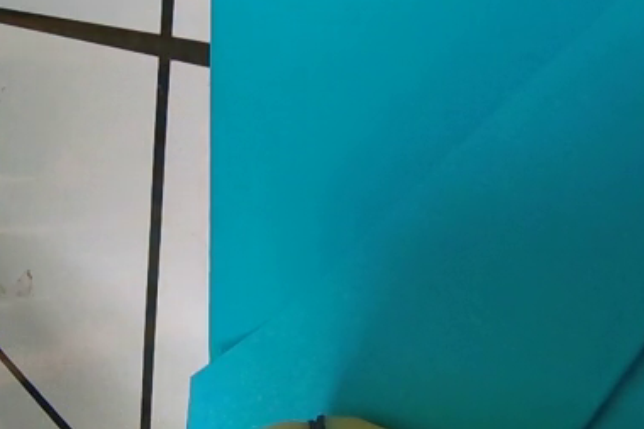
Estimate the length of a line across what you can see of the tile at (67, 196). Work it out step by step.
Real span ≈ 9.4 cm
Endpoints: (67, 39), (67, 419)
Apparent span = 419 - 39 = 380 px
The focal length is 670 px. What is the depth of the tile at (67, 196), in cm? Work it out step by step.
Depth = focal length · real span / apparent span = 670 · 9.4 / 380 = 16.6 cm
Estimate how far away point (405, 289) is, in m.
0.08
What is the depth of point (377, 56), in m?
0.08
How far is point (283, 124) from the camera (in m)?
0.10
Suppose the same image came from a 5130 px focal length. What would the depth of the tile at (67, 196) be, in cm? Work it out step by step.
Depth = focal length · real span / apparent span = 5130 · 9.4 / 380 = 126.9 cm
